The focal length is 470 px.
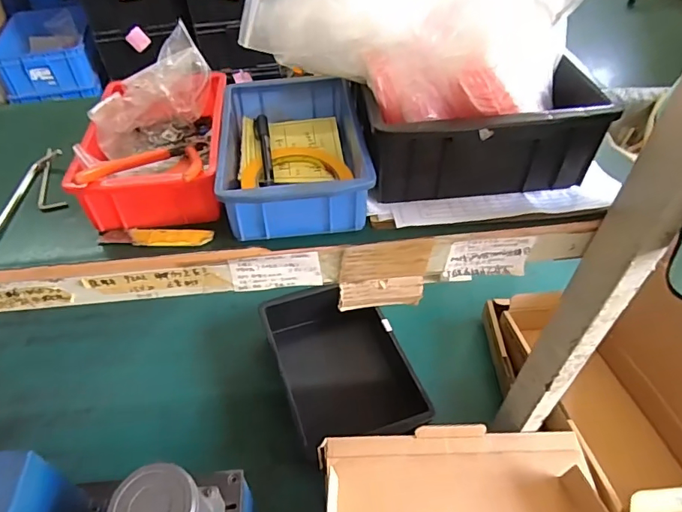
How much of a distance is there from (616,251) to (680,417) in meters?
0.414

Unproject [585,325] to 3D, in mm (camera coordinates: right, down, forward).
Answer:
(235, 67, 478)

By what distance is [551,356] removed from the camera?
1.766ft

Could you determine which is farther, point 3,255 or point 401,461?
point 401,461

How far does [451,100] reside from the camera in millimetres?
399

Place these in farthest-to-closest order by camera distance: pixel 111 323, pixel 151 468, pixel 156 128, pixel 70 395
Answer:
pixel 111 323 > pixel 70 395 > pixel 156 128 > pixel 151 468

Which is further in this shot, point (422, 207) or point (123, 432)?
point (123, 432)

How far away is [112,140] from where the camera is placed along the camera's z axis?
0.479 m

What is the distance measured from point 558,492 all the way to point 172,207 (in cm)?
55.5

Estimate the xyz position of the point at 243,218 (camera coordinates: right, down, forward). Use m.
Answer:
(-0.084, -0.032, 0.401)

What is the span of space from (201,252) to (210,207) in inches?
1.67

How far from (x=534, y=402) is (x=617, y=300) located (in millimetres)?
209

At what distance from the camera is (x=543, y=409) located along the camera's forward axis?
0.596 m

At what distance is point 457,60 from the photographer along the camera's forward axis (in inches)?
14.96

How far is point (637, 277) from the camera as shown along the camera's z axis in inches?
16.79

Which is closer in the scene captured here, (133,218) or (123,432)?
(133,218)

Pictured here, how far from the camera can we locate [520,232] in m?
0.446

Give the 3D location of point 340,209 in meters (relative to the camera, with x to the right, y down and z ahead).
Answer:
(-0.002, -0.040, 0.407)

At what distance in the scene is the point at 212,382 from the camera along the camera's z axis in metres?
0.823

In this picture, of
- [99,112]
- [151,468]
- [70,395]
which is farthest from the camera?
[70,395]

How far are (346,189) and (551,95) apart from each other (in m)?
0.216

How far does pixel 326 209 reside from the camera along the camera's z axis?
408mm

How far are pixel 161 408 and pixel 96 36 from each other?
2.185 m
